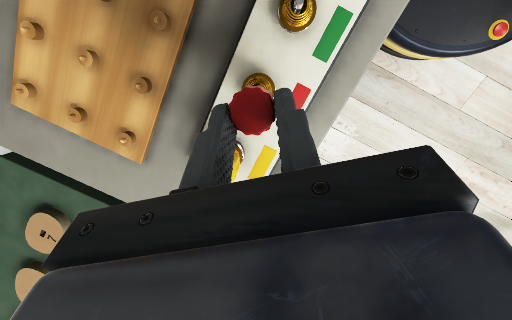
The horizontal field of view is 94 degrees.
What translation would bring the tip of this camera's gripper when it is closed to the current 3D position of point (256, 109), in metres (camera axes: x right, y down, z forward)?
(0.001, 0.002, -0.014)

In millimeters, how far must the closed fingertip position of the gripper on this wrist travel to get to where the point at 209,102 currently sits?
107

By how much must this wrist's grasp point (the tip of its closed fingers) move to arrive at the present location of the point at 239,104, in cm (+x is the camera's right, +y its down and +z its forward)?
(-0.8, 0.0, -1.4)

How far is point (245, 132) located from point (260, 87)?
28 mm

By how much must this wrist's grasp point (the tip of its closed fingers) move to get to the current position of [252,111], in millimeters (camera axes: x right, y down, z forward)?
(-1, 3, -13)

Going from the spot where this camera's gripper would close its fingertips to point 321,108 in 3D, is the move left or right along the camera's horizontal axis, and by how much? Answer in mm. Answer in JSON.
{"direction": "right", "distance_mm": 66}

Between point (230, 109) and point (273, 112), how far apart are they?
0.083ft

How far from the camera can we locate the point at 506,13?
0.623m

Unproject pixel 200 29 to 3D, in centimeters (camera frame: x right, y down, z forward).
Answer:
(-5.1, -12.1, 22.3)

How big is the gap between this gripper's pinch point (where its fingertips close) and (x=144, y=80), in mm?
135

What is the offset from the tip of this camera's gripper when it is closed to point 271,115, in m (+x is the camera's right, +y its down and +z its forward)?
(0.010, 0.006, -0.013)

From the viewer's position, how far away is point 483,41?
2.129ft

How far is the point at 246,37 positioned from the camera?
0.663ft

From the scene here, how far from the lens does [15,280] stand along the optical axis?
0.429 m

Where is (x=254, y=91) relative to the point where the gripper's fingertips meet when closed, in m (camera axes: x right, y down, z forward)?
(0.000, -0.007, -0.017)

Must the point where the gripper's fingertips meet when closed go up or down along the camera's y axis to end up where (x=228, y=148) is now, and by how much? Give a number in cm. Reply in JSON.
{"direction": "down", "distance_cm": 2.5}

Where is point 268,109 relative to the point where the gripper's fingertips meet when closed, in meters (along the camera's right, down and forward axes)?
(0.008, 0.003, -0.014)

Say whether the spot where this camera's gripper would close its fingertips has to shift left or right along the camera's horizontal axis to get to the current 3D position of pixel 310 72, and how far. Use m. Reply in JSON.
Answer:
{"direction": "right", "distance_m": 0.048}

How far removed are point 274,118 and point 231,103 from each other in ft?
0.087

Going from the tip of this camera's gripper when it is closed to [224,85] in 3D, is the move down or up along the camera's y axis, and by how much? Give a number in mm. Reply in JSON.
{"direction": "up", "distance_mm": 36}
